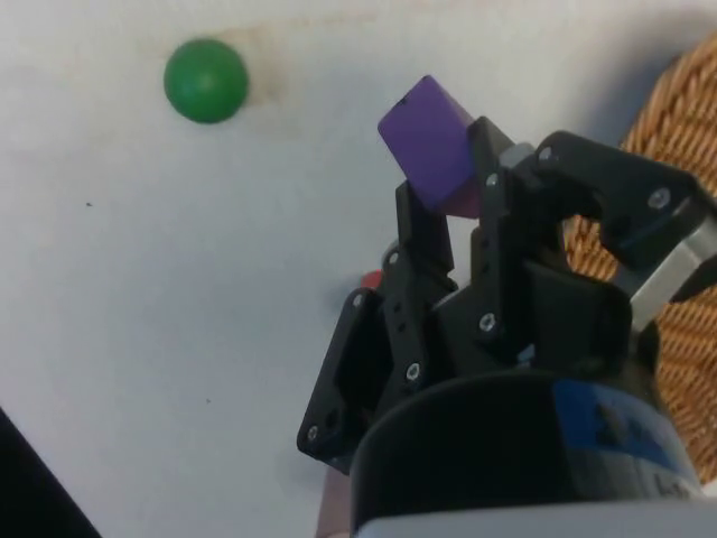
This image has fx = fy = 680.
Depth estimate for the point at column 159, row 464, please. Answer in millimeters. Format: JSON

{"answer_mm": 595}

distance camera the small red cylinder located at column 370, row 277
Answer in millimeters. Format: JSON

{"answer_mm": 450}

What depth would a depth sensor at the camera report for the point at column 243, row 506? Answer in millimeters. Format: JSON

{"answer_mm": 622}

